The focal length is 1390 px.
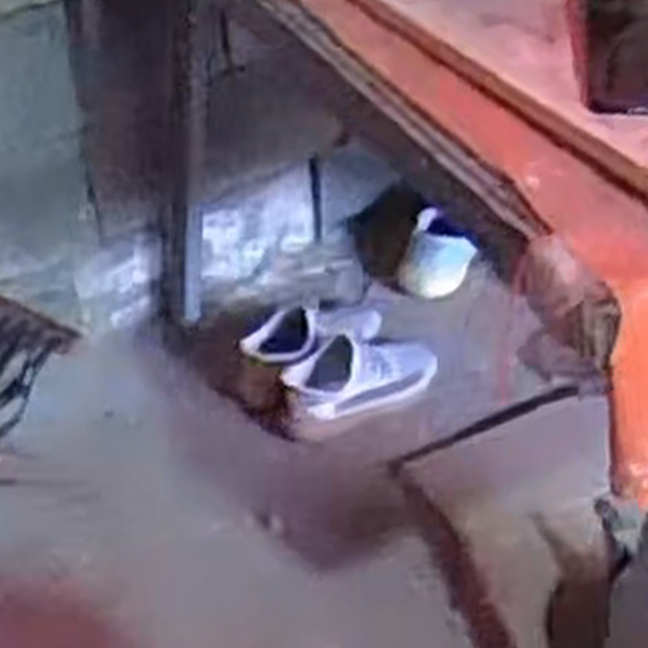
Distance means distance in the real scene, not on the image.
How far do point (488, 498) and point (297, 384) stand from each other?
286 mm

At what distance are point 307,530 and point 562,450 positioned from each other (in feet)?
1.16

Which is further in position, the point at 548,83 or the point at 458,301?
the point at 458,301

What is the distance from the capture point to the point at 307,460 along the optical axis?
69.85 inches

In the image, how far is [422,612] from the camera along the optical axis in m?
1.61

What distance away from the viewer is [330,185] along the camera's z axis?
2029mm

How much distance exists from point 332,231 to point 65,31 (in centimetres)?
57.1

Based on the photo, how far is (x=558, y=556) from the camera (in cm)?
170.7

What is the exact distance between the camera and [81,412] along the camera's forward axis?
177.9 cm

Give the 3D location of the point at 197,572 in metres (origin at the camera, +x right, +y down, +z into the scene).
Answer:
(-0.143, 0.282, 1.594)

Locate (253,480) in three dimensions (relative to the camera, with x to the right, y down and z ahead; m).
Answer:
(-0.087, 0.195, 1.743)

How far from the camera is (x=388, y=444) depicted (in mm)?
1809

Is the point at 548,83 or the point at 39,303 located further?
the point at 39,303

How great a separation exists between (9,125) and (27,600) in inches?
23.44

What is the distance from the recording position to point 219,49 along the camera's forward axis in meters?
1.78

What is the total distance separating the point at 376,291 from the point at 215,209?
0.27 meters

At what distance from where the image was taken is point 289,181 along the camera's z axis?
2.01 m

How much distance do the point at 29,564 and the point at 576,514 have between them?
673 millimetres

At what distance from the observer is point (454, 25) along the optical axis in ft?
3.50

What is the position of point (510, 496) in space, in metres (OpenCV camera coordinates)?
(0.237, 0.218, 1.768)
